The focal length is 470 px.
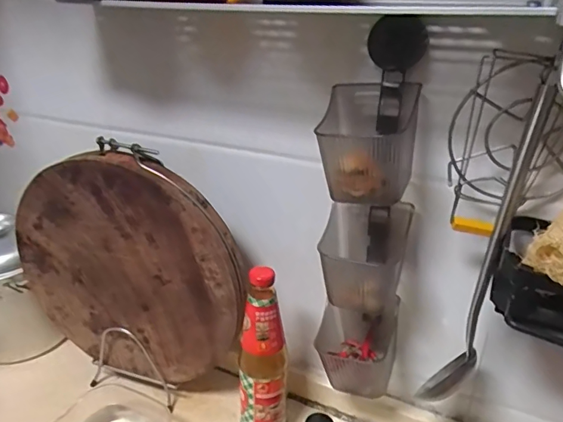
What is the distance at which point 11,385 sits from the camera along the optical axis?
33.21 inches

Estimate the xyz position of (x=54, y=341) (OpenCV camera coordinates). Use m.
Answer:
(-0.413, 0.238, 0.858)

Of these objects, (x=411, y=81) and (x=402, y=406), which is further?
(x=402, y=406)

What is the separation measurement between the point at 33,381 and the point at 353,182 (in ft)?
2.35

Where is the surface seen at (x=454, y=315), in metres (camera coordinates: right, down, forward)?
(0.251, 0.151, 0.685)

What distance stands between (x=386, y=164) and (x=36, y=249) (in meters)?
0.58

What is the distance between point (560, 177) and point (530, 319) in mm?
162

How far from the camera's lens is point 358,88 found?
550 millimetres

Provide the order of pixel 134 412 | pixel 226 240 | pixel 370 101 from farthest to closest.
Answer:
pixel 134 412 > pixel 226 240 > pixel 370 101

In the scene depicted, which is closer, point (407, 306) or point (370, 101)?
point (370, 101)

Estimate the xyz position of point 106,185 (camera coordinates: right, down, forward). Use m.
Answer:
(-0.232, -0.034, 0.625)

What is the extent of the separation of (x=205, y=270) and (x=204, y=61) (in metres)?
0.36

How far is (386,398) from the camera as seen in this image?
695 mm

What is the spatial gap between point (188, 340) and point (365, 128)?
40.1 cm

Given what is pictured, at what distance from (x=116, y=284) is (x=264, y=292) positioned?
0.796 ft

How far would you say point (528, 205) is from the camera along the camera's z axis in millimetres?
514

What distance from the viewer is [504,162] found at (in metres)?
0.50

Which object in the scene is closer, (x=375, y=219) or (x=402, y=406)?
(x=375, y=219)

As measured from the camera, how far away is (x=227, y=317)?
2.165 feet

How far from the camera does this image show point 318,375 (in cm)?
76.2

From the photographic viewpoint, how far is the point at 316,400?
0.76 m

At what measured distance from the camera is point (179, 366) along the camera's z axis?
0.73 m

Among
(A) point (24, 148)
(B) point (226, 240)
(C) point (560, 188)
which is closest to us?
(C) point (560, 188)
